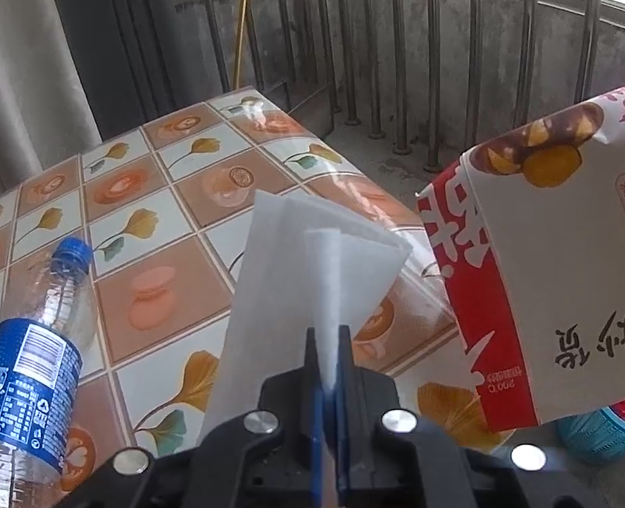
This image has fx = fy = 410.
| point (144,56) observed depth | 84 cm |
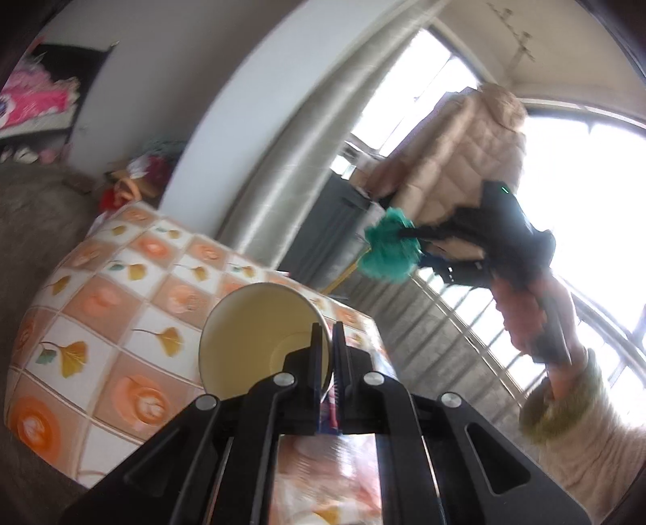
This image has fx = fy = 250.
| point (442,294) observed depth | 127 cm |
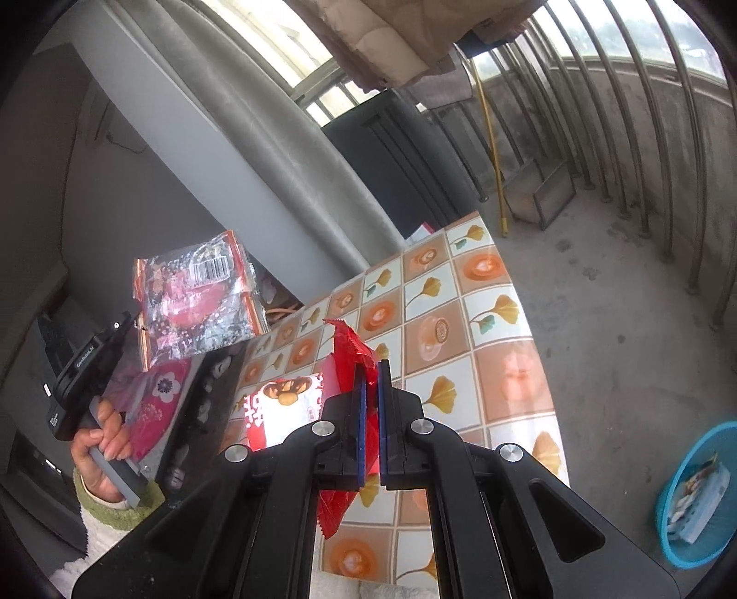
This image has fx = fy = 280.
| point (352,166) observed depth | 86 cm |
